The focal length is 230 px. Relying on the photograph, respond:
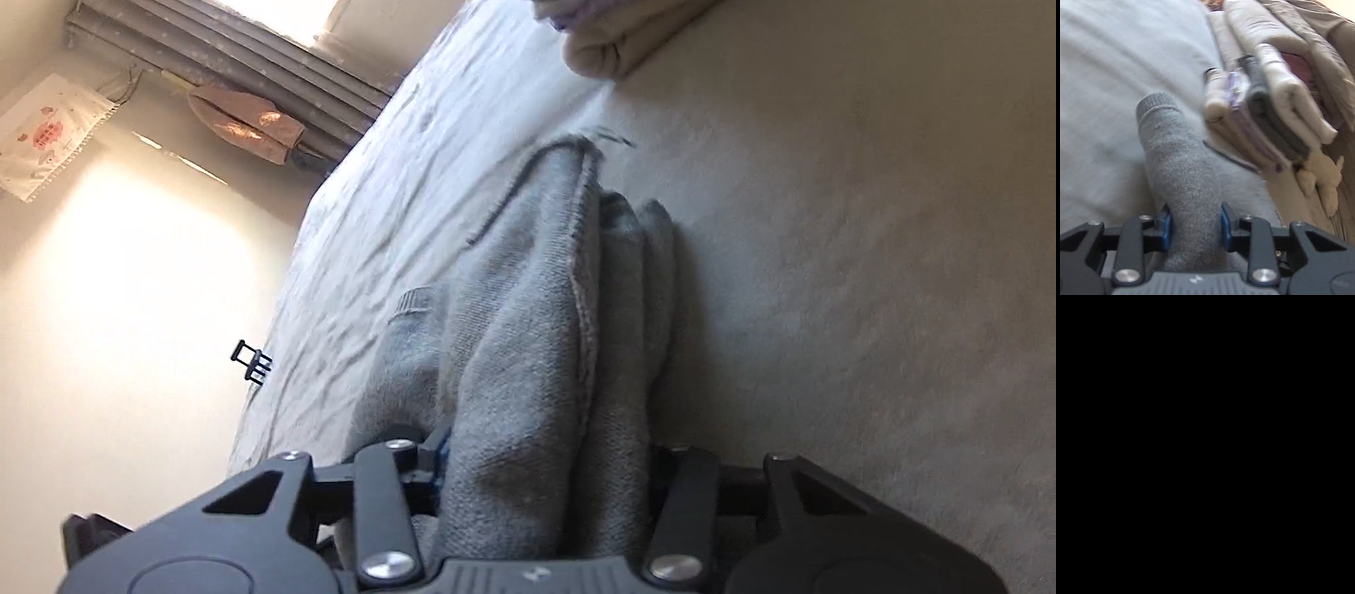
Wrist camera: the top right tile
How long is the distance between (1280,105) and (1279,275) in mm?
316

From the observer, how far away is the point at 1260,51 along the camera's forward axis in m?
0.41

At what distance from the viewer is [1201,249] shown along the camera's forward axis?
0.12 metres

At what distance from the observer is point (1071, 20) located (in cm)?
24.8

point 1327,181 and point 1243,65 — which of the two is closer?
point 1243,65

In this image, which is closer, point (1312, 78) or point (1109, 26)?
point (1109, 26)

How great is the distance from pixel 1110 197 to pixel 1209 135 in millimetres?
224

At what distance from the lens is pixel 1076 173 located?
159mm

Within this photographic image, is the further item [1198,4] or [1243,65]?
[1198,4]

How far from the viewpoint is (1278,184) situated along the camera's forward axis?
481mm

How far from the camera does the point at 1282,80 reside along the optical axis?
0.33 m

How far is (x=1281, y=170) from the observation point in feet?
1.42

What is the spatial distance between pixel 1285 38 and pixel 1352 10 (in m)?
1.23

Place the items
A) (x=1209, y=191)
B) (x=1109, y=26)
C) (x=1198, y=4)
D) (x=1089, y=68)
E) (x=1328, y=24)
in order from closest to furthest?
(x=1209, y=191)
(x=1089, y=68)
(x=1109, y=26)
(x=1328, y=24)
(x=1198, y=4)

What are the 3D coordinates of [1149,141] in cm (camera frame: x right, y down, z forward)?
(-4.3, -0.4, 17.2)

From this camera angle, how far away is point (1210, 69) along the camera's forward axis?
1.602 feet

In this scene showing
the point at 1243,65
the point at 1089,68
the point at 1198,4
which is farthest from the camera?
the point at 1198,4

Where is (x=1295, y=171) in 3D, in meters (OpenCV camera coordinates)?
(0.247, 0.065, 0.621)

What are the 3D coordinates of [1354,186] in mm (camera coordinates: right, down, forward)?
(529, 137, 710)

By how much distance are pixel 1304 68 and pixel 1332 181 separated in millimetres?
353

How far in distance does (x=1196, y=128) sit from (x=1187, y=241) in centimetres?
24.7

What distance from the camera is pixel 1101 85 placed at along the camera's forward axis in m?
0.24

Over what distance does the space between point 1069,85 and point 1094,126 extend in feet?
0.17
